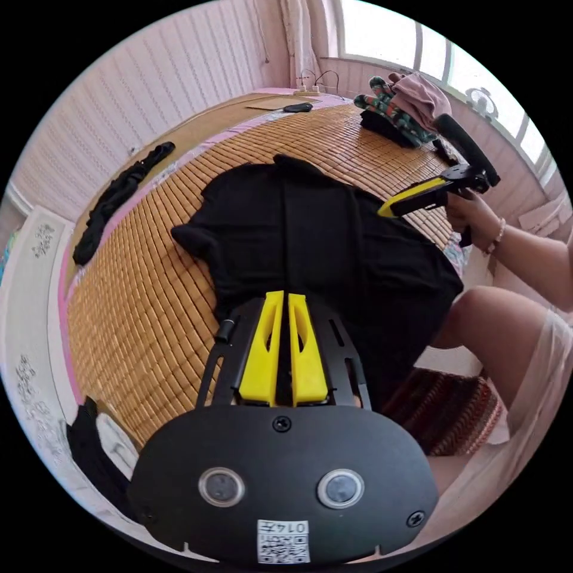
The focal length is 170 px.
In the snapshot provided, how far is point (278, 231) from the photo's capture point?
29.0cm

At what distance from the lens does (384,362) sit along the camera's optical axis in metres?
0.22

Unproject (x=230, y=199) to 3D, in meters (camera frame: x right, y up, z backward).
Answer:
(-0.130, 0.206, -0.324)

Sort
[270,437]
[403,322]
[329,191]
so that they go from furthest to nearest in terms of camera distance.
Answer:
1. [329,191]
2. [403,322]
3. [270,437]

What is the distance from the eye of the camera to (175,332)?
0.26 meters

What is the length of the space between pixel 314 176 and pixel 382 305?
0.30 meters

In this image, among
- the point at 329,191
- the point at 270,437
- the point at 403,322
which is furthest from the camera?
the point at 329,191

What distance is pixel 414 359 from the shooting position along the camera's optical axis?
218 mm

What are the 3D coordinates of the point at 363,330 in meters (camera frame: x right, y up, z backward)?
(0.109, -0.055, -0.230)

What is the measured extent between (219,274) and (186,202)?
0.27 meters

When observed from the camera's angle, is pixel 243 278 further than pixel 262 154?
No

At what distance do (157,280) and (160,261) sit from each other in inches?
1.81

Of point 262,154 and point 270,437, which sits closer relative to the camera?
point 270,437

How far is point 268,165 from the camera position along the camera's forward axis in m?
0.35

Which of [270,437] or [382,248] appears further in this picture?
[382,248]

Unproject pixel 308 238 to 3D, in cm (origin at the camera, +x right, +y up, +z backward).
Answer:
(3.3, 9.3, -27.8)

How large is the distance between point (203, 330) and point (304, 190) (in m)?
0.34

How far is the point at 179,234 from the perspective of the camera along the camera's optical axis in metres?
0.27

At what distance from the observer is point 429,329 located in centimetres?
22.7

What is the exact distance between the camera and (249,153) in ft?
1.28

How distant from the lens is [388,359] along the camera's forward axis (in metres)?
0.22

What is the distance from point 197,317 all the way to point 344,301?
240mm

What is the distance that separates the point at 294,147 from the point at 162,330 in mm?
577
